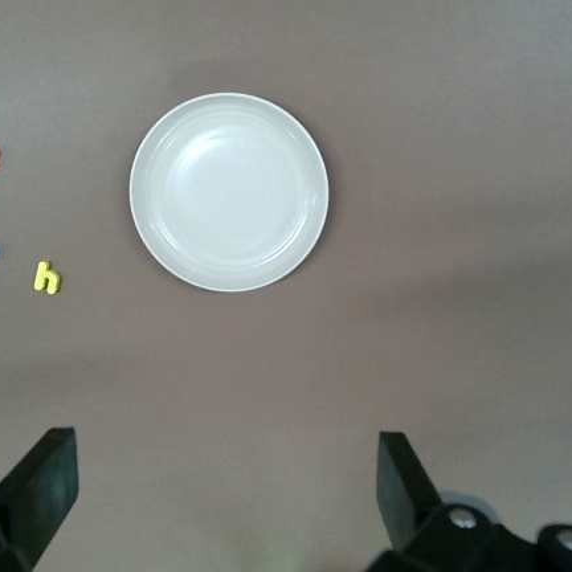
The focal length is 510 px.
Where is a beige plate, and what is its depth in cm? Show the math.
Position in the image: (228, 193)
Edges: (129, 192), (329, 192)
Span in the image = 329 - 129 = 200 px
Physical span ≈ 20.0 cm
Distance from the camera = focal length × physical span / span in the image = 510 × 20.0 / 200 = 51.0 cm
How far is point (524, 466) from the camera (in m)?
0.596
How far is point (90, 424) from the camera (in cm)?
60.2
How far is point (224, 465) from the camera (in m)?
0.610
